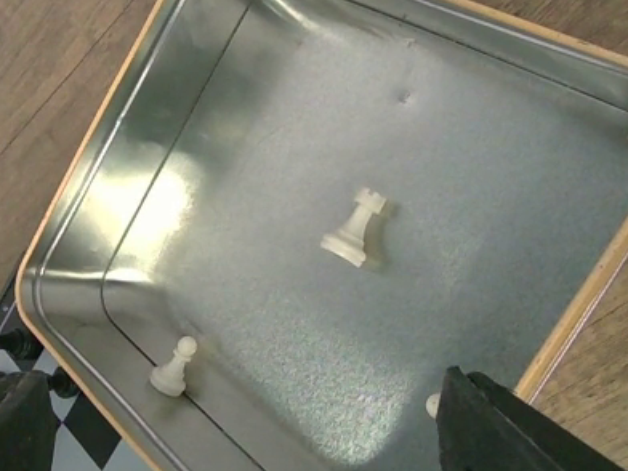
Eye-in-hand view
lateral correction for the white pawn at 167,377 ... Left.
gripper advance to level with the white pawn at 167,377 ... 0.133 metres.
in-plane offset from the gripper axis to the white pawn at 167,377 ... Left: 0.032 metres / down: 0.114 metres.
